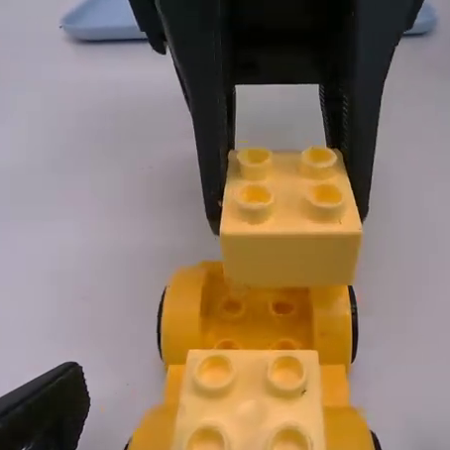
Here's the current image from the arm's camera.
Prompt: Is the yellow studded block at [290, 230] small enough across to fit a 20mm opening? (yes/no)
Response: no

